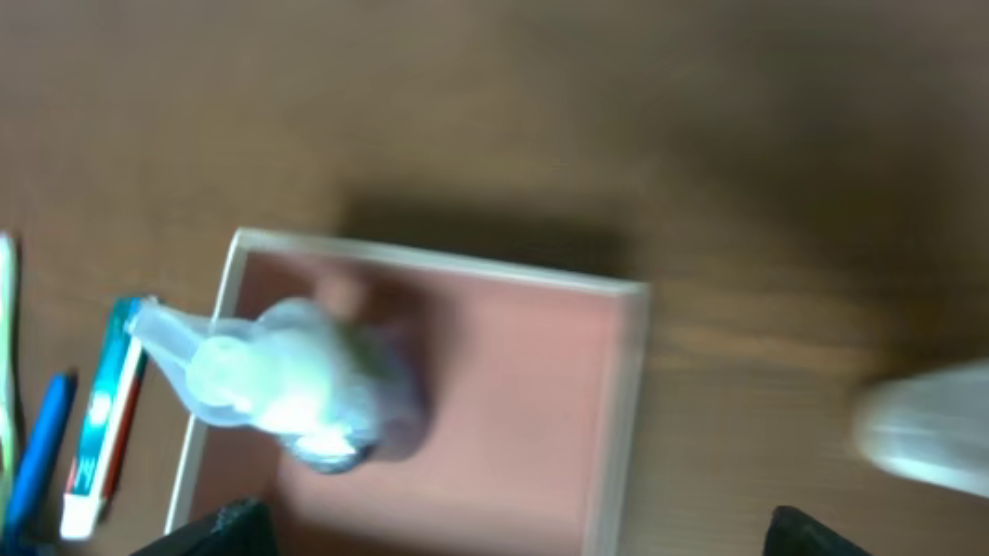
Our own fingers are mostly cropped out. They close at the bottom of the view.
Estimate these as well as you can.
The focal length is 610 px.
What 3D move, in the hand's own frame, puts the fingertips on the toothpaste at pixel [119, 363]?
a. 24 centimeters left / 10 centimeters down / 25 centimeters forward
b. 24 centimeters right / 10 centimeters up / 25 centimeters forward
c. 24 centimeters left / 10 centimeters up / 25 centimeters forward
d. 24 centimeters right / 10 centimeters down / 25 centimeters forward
a
